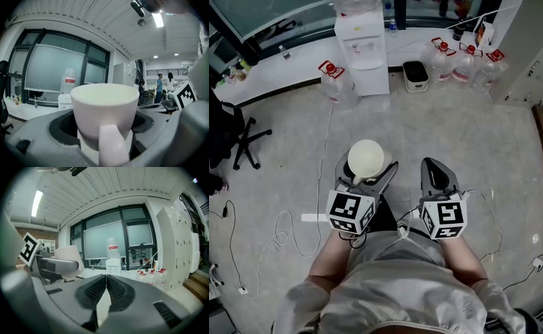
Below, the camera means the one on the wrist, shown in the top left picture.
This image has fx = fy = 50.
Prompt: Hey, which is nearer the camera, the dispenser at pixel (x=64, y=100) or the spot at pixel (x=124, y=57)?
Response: the dispenser at pixel (x=64, y=100)

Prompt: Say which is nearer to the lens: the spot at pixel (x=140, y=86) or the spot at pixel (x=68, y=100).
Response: the spot at pixel (x=68, y=100)

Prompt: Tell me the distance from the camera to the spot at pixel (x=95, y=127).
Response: 0.06 meters

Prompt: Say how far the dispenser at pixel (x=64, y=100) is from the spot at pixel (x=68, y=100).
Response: 0.06 meters

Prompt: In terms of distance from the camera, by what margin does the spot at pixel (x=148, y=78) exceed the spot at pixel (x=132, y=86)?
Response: 3.37 meters

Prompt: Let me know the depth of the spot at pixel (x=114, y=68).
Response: 1.70 meters

